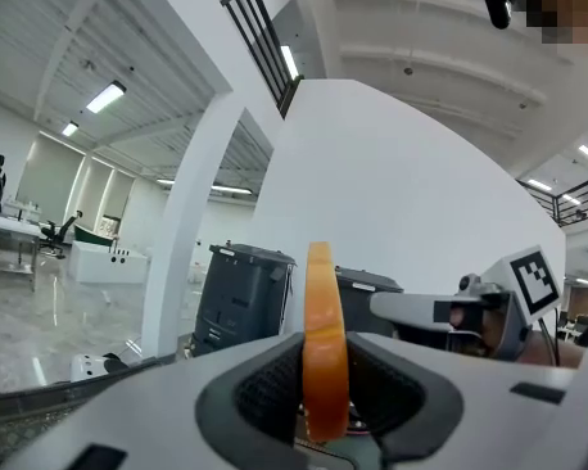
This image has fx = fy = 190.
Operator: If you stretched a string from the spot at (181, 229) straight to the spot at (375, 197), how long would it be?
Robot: 186 centimeters
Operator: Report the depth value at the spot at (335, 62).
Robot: 369 centimeters
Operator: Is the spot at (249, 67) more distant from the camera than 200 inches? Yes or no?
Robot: no
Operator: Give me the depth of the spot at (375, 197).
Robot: 195 centimeters
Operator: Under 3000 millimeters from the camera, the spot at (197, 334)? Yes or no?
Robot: yes
